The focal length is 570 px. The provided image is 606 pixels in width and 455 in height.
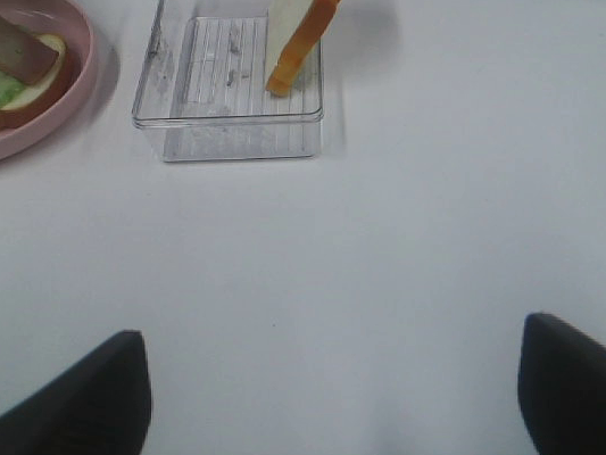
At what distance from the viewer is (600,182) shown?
0.402 meters

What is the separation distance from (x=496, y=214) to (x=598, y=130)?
11.8cm

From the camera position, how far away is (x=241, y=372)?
34.2 centimetres

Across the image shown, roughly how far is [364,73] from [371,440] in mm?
297

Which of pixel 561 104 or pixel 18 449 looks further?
pixel 561 104

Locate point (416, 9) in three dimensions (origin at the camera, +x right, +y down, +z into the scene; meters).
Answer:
(0.105, -0.202, 0.521)

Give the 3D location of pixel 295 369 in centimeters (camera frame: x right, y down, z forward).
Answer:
(-0.5, 8.4, 34.1)

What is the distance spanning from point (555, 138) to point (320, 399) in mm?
265

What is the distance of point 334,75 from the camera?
479 mm

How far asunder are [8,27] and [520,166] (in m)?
0.405

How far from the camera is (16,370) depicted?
1.155 feet

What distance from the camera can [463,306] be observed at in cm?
35.6

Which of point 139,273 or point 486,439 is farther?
point 139,273

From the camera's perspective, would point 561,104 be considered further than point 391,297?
Yes

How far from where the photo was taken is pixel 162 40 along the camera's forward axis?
45.4 centimetres

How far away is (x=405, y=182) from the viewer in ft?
1.352

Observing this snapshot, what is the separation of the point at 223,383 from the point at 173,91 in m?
0.251

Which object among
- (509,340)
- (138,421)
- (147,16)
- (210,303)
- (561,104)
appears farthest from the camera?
(147,16)

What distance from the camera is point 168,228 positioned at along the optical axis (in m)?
0.402

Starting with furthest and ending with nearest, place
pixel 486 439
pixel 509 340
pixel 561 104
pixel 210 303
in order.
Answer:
pixel 561 104 → pixel 210 303 → pixel 509 340 → pixel 486 439

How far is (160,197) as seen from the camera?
1.369ft

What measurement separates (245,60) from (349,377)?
290 millimetres

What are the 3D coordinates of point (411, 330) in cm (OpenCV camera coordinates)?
(6.7, 6.3, 34.9)
